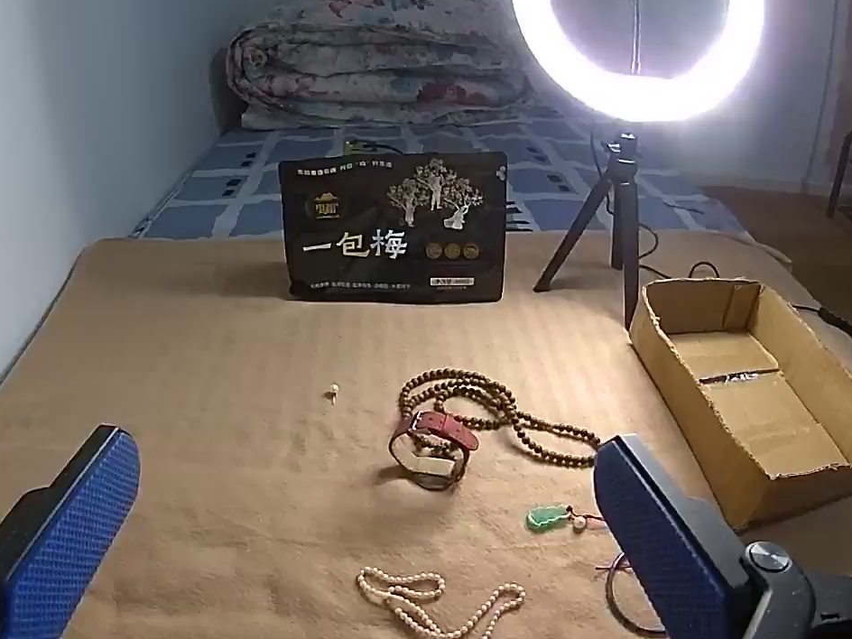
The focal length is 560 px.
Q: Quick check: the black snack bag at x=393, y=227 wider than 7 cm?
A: yes
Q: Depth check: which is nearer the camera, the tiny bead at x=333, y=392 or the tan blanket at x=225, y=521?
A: the tan blanket
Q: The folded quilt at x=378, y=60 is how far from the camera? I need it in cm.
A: around 120.5 cm
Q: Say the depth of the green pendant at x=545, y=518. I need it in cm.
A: around 35.5 cm
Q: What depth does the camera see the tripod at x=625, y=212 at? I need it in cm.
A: around 53.9 cm
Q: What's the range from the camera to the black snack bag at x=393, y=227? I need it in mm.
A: around 592 mm
